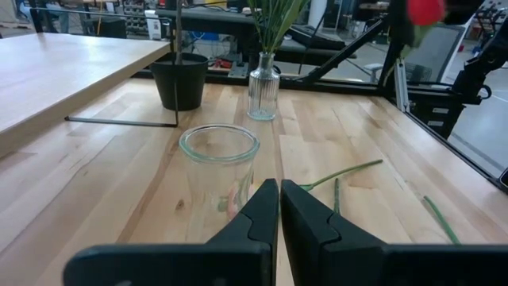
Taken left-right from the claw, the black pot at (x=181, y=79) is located 155 mm left.
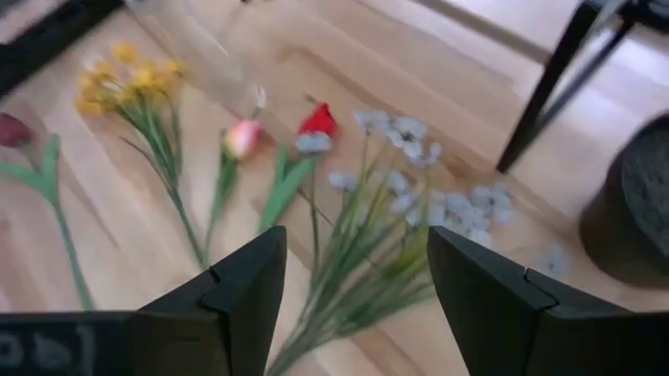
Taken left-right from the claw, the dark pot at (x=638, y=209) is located 174 mm right.
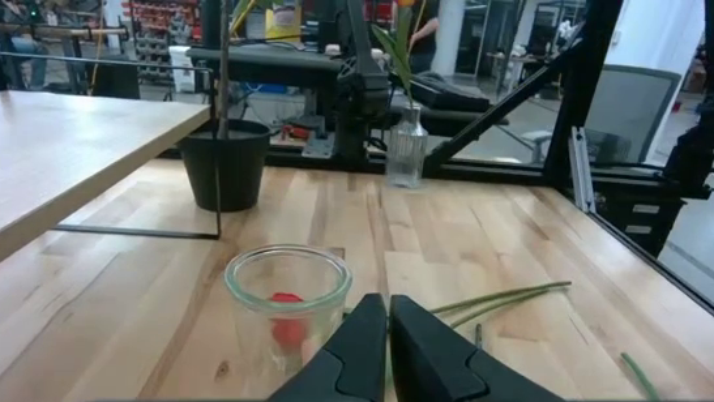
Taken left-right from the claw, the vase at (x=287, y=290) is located 35 mm left.
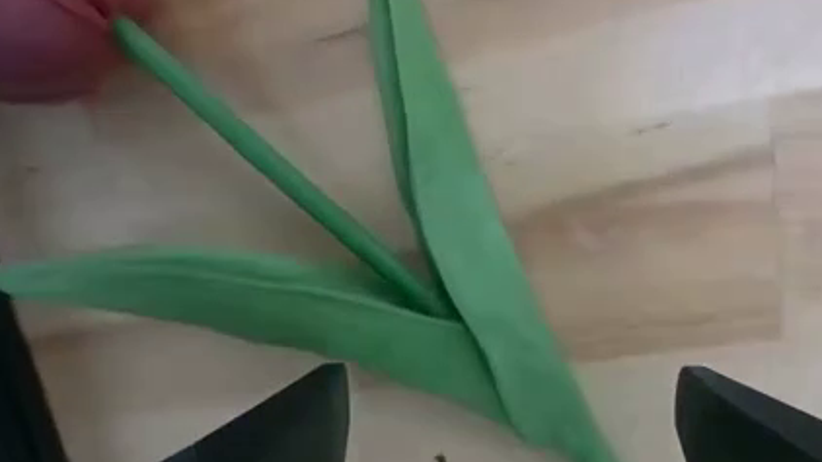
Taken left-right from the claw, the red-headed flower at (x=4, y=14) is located 73 mm left.
